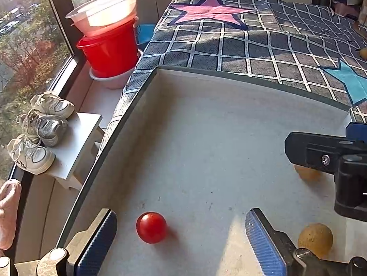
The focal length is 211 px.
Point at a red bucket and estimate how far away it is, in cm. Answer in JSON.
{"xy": [110, 52], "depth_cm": 93.7}
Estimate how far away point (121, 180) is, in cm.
16.5
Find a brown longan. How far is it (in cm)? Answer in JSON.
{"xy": [315, 240], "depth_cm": 10.9}
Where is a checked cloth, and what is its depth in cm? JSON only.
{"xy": [247, 38], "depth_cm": 28.0}
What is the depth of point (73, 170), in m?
0.639
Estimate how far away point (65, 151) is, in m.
0.663
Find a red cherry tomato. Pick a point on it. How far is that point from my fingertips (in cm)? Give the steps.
Where the fingertips would meet: at (180, 209), depth: about 13.1 cm
Red cherry tomato: at (151, 227), depth: about 13.0 cm
Ahead = object depth - fingertip depth = 13.0 - 13.1 = -0.1 cm
Right of the fingertips: about -1.8 cm
Down from the fingertips: about 1.2 cm
Distance = sqrt(ahead^2 + right^2 + down^2) = sqrt((-0.1)^2 + (-1.8)^2 + 1.2^2) = 2.2 cm
